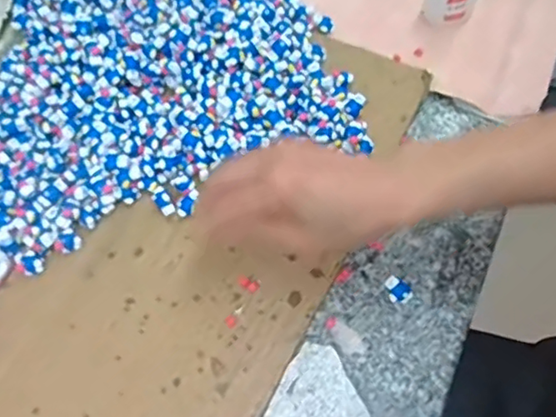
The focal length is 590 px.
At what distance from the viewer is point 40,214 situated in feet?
1.45

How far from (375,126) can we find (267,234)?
16.2 cm

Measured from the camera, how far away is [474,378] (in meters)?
0.49

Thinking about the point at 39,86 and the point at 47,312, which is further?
the point at 39,86

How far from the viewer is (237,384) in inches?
15.43

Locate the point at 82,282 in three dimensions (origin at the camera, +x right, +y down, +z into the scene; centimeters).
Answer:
(-14.0, 5.3, 43.1)

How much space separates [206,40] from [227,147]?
3.77 inches

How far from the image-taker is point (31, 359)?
0.41 m

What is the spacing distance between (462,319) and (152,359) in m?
0.22

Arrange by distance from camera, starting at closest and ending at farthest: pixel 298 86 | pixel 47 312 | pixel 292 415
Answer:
pixel 292 415, pixel 47 312, pixel 298 86

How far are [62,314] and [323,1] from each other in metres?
0.35

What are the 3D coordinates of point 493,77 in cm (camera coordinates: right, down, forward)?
(18.6, -11.2, 49.8)

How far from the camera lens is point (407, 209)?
1.116 feet

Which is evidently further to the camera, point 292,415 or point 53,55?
point 53,55

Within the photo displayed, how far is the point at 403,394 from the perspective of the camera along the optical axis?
1.279 ft

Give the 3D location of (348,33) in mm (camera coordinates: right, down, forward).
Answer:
(65, -156, 527)

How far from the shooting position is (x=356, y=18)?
534mm

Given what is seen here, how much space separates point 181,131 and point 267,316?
0.524ft

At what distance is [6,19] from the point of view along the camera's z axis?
1.692ft

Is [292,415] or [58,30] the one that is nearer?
[292,415]

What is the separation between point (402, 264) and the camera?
1.414ft

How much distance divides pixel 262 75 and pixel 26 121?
0.19 meters

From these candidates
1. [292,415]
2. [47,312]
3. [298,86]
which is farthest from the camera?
[298,86]
